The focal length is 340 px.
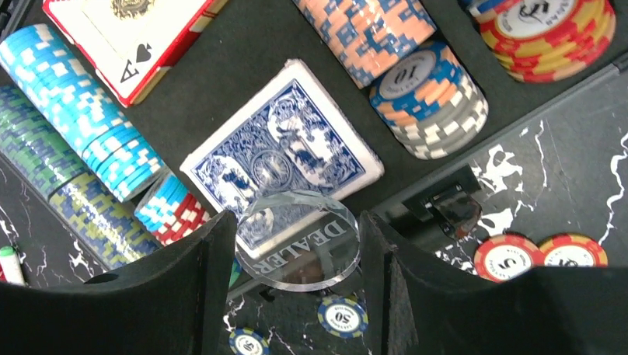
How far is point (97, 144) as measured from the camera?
0.184 m

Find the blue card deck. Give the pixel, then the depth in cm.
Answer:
(284, 156), 16.7 cm

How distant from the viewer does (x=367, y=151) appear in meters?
0.157

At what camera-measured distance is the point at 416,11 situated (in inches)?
5.04

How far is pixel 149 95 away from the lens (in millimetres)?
182

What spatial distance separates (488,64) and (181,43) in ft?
0.451

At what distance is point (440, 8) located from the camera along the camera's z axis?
0.132 m

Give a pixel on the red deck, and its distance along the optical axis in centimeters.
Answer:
[133,28], 16.2 centimeters

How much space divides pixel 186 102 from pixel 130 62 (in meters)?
0.032

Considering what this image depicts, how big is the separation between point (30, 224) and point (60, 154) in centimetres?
18.4

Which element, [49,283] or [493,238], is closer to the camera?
[493,238]

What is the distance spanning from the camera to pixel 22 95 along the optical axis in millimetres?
208

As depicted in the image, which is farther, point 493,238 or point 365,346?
point 365,346

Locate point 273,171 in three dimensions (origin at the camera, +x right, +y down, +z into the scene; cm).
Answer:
(-2.1, -0.3, 17.1)

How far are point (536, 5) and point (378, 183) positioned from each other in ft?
0.308

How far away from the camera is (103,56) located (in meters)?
0.172

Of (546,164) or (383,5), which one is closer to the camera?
(383,5)

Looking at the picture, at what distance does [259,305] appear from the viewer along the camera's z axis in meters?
0.289

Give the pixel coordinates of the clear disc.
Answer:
[300,249]

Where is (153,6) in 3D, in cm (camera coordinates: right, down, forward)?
(-7.4, -7.9, 15.5)
